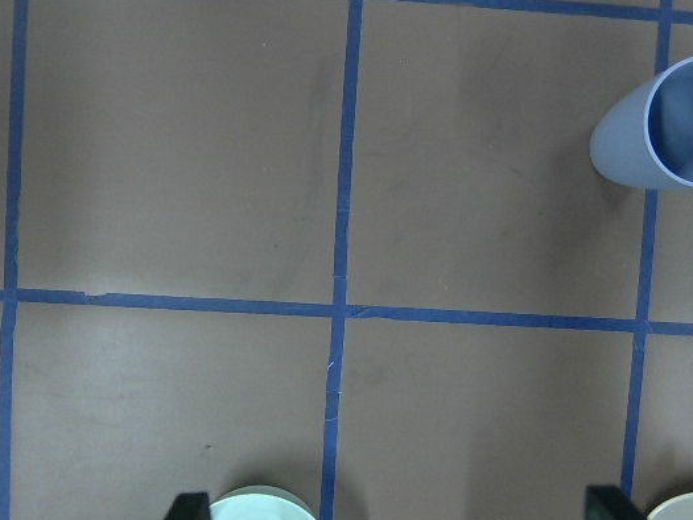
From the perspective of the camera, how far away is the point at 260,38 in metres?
0.459

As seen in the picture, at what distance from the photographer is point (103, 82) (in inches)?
17.90

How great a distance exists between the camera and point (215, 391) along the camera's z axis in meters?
0.465

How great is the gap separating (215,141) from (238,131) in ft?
0.060

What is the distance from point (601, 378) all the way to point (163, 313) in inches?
13.46

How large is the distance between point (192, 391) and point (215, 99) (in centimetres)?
21.9

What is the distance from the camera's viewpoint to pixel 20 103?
0.453m

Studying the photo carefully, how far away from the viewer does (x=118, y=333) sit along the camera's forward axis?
46.0cm

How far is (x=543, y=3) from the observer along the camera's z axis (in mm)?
467

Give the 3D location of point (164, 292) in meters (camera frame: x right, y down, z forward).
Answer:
(-0.137, 0.024, 0.461)

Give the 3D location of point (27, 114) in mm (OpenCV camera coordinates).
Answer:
(-234, -107, 453)

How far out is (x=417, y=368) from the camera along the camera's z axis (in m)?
0.471

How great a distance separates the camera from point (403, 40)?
0.463 m

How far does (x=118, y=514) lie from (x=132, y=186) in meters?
0.250

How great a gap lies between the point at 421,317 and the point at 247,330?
0.437 feet

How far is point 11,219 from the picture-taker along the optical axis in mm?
455

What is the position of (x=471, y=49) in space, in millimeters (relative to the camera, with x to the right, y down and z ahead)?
(94, -158, 465)

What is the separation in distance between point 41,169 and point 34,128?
3.0 cm
